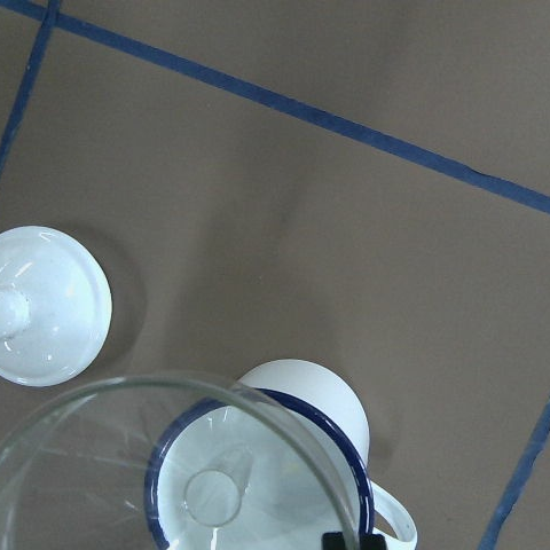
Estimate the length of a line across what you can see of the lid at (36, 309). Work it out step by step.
Real span ≈ 10.6 cm
Opposite edges: (36, 227), (36, 385)
Apparent span = 385 − 227 = 158 px
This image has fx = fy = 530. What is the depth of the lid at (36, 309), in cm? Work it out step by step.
Depth = focal length × real span ÷ apparent span = 530 × 10.6 ÷ 158 = 35.6 cm
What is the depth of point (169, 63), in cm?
34.6
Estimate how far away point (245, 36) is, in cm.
33.8
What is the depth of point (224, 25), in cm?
33.9
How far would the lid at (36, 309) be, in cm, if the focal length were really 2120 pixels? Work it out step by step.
Depth = focal length × real span ÷ apparent span = 2120 × 10.6 ÷ 158 = 142.2 cm
